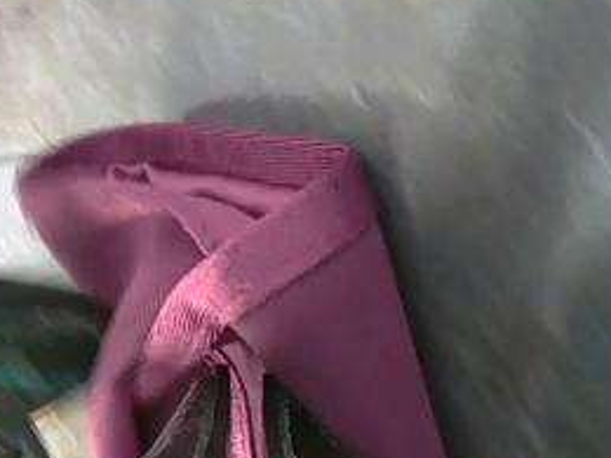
- sensor-to-surface at (410, 433) distance: 4.8 in
- spatial distance the surface at (410, 433) to the surface at (431, 90): 1.8 in
- closest to lens, the surface at (367, 362) or the surface at (71, 52): the surface at (367, 362)
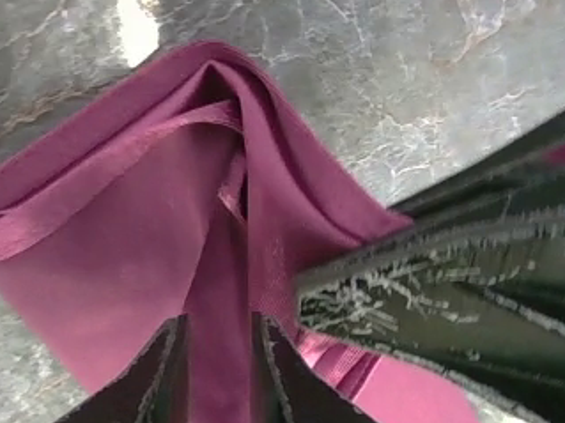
- sensor-to-surface at (355, 278) distance: 5.0 in
- spatial distance the surface at (355, 278) to the surface at (296, 275): 0.7 in
- closest to lens, the surface at (59, 68) or the surface at (374, 209): the surface at (374, 209)
